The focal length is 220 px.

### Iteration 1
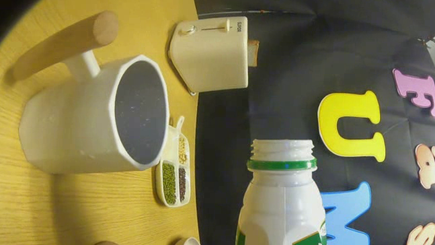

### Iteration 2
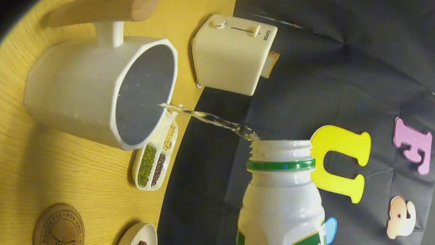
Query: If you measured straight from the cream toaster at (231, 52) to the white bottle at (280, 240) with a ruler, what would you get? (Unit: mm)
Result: 405 mm
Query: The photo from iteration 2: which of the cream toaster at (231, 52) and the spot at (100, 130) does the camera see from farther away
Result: the cream toaster at (231, 52)
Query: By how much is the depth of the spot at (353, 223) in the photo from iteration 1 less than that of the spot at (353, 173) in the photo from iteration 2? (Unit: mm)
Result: 103 mm
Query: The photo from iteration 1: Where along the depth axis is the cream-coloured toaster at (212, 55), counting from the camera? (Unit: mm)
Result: 429 mm
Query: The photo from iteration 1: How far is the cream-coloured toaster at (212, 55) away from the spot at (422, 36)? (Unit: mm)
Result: 1120 mm
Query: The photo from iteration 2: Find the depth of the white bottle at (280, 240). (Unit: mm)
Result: 82 mm
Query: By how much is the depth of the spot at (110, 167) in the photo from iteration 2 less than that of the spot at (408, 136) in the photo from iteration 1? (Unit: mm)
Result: 355 mm
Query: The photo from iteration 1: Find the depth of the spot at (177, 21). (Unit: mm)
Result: 520 mm
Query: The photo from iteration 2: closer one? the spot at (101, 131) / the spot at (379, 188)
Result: the spot at (101, 131)
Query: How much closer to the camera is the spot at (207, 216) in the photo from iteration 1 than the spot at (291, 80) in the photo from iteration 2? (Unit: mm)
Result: 144 mm
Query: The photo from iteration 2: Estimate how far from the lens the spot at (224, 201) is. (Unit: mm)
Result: 657 mm
